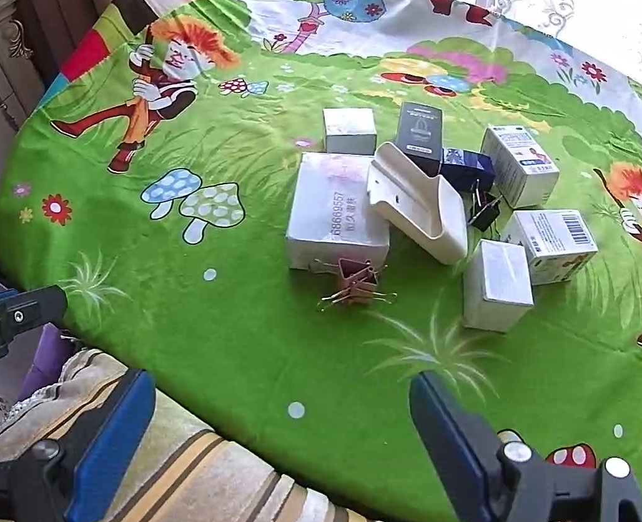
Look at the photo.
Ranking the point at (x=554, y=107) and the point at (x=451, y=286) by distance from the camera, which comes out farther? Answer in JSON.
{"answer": "point at (x=554, y=107)"}

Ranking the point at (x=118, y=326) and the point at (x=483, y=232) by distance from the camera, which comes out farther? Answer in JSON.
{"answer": "point at (x=483, y=232)"}

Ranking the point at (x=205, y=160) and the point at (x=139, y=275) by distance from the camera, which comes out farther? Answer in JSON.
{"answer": "point at (x=205, y=160)"}

